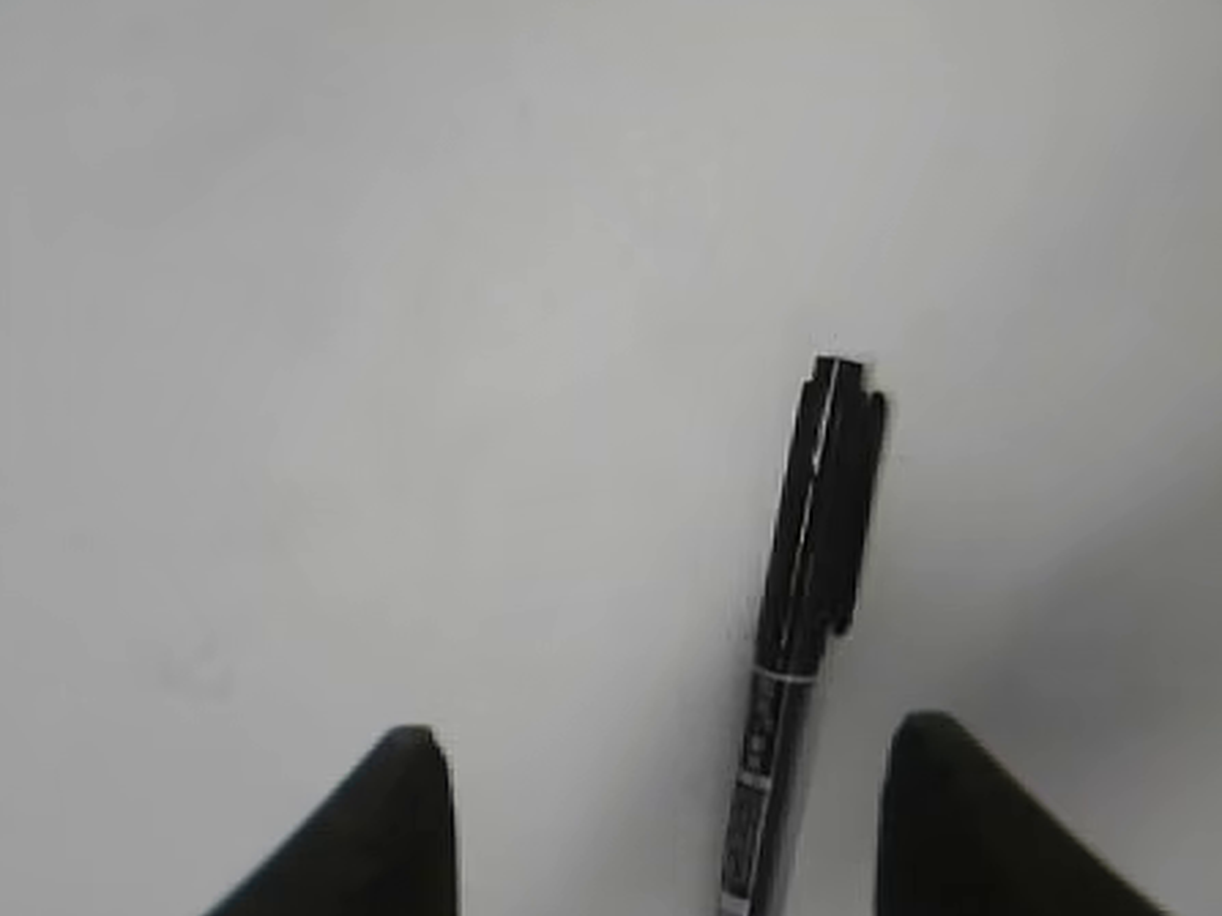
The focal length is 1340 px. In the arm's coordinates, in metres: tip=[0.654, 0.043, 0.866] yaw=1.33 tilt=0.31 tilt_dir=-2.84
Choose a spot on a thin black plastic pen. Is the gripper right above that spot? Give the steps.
Thin black plastic pen: at (783, 761)
Spot straight below the gripper: (755, 621)
Offset right in the image ≈ 0.005 m
Offset up in the image ≈ -0.023 m
Image right, in the arm's axes = (cos(yaw), sin(yaw)) = (cos(1.33), sin(1.33)) = (0.238, 0.971)
Image up, in the arm's axes = (-sin(yaw), cos(yaw)) = (-0.971, 0.238)
Move = offset right × image right + offset up × image up = 0.005 × (0.238, 0.971) + (-0.023) × (-0.971, 0.238) = (0.024, -0.001) m
New position = tip + move = (0.654, 0.043) + (0.024, -0.001) = (0.678, 0.042) m
Distance to move = √(0.024² + (-0.001)²) = 0.024 m
Lined up (within 0.02 m)? 0.024 ≥ 0.02, so no
